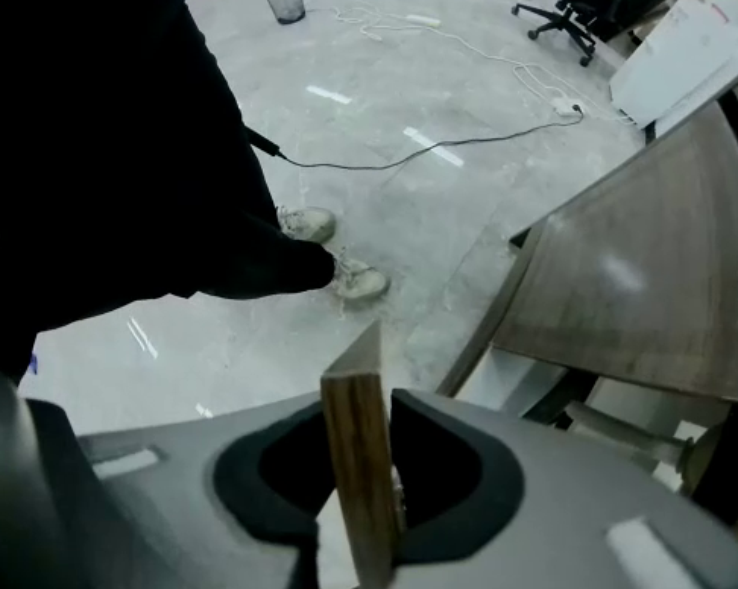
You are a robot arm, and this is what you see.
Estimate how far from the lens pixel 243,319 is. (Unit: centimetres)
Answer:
Pixel 243,319 sits about 71 centimetres away.
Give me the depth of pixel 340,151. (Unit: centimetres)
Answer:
Pixel 340,151 sits about 71 centimetres away.
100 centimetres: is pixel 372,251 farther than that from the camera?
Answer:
no
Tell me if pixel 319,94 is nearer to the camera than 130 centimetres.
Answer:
yes
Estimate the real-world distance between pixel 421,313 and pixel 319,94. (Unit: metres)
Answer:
I get 0.95 metres.
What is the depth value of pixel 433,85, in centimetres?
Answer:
I'd estimate 70 centimetres.
